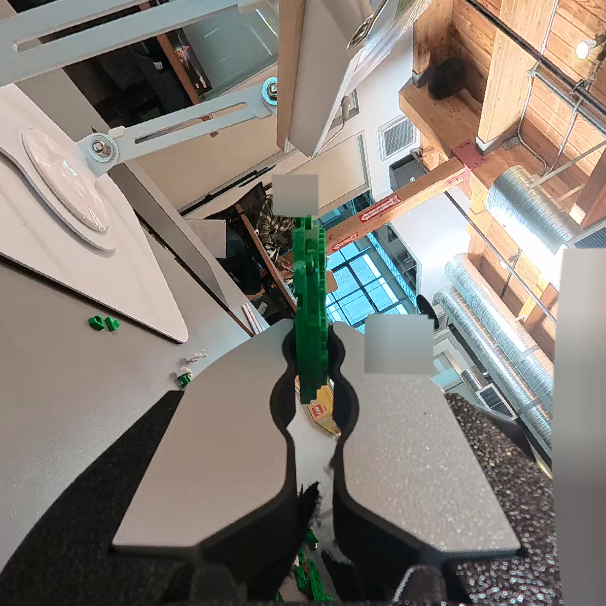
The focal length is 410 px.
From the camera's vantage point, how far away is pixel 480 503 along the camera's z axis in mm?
65

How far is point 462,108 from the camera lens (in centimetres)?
456.8

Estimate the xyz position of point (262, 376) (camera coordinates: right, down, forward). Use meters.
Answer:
(-0.010, 0.019, 0.098)

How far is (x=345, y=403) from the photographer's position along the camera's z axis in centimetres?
9.8

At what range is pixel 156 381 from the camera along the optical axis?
238 millimetres

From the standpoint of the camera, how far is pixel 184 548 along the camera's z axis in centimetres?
5.9

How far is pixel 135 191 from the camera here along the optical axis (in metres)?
0.45

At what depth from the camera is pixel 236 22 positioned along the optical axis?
376.9 cm

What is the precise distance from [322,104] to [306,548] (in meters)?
0.32

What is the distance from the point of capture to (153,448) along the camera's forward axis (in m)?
0.08

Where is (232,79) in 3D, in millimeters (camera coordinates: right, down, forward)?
(-634, -1993, 4080)

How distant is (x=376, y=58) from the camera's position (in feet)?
1.04

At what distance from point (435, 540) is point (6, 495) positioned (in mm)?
115

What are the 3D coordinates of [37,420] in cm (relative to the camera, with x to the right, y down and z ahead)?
(-8.9, 4.1, 13.6)
